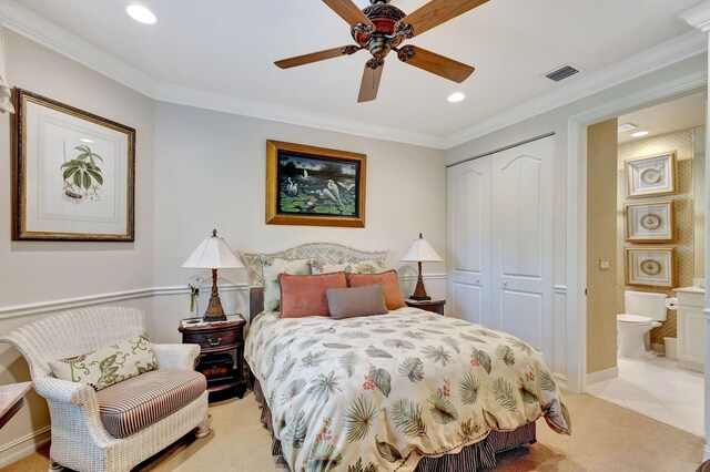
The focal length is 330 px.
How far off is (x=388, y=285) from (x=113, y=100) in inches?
115

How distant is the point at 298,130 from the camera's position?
3691 millimetres

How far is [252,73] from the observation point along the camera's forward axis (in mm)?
2850

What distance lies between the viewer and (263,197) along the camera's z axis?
3.49 meters

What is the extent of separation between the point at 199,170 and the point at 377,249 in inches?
86.6

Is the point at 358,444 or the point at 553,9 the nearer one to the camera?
the point at 358,444

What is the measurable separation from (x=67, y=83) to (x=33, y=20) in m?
0.39

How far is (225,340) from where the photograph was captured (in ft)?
9.16

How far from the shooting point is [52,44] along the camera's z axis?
2.26 metres

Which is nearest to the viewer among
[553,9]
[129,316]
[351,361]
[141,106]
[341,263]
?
[351,361]

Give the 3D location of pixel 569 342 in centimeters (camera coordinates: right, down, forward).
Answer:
(201, 100, 306)

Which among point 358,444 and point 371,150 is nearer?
point 358,444

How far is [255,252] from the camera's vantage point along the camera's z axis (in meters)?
3.45

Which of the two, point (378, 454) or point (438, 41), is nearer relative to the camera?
point (378, 454)

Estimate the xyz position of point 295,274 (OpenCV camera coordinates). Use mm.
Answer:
(-577, 372, 3168)

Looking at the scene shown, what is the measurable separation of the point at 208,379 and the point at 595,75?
13.9 feet

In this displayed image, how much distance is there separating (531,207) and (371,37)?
2603 mm

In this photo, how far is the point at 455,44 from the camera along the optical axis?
7.94 feet

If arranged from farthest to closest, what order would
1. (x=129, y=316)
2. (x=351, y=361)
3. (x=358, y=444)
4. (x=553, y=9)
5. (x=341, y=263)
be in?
(x=341, y=263) → (x=129, y=316) → (x=553, y=9) → (x=351, y=361) → (x=358, y=444)

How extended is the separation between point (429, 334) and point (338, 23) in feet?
7.09

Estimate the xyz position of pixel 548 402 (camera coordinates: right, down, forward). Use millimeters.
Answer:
(1211, 1045, 2039)

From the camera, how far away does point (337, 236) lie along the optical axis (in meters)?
3.89

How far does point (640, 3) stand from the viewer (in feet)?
6.59
